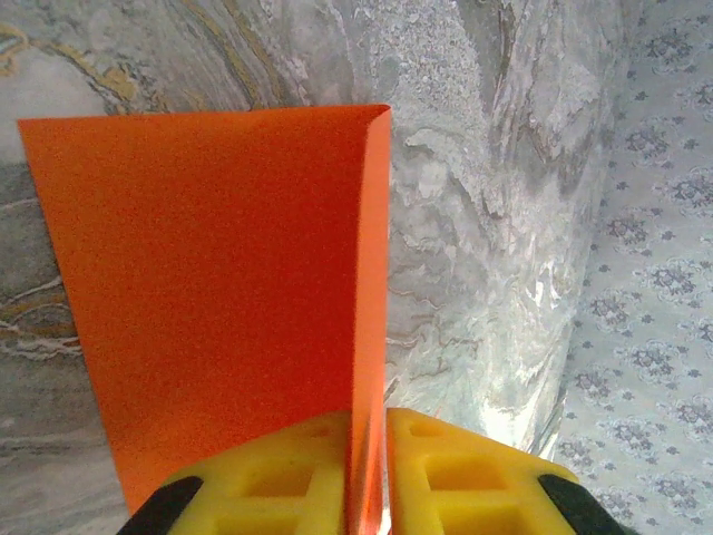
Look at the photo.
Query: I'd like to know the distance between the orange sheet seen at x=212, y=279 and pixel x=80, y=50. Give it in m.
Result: 0.044 metres
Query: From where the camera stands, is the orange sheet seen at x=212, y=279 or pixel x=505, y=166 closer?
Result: The orange sheet seen at x=212, y=279
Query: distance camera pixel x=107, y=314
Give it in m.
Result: 0.080 metres
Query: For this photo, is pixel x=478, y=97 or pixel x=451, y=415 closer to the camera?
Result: Pixel x=478, y=97
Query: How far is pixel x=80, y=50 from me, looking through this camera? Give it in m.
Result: 0.071 metres
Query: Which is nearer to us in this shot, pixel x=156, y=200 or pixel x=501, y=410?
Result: Pixel x=156, y=200
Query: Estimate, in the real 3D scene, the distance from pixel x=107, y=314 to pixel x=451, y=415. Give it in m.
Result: 0.217 metres
